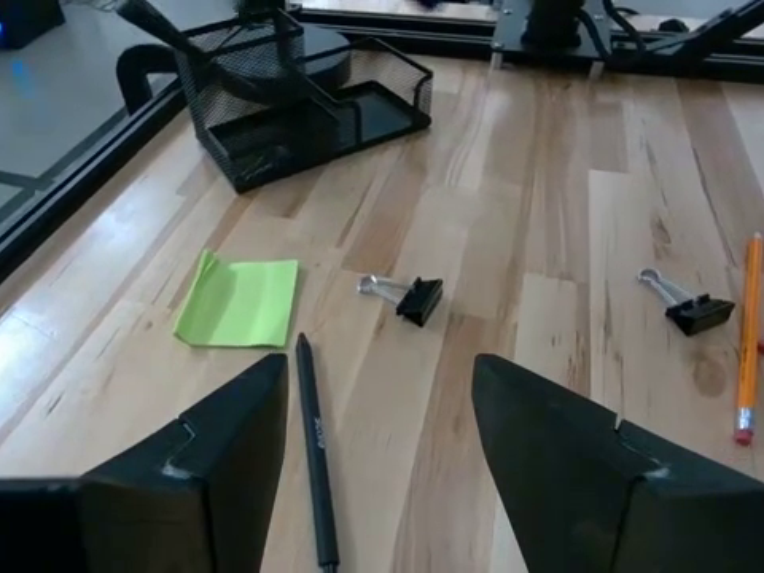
<question>If the image is given a quarter turn clockwise, would the orange pencil @ (756, 247) end up above or below the black pen @ (303, 350)?</question>
<answer>below</answer>
<question>With the photo rotated by one half turn, is the orange pencil @ (756, 247) to the left or right of the black pen @ (303, 350)?</question>
<answer>left</answer>
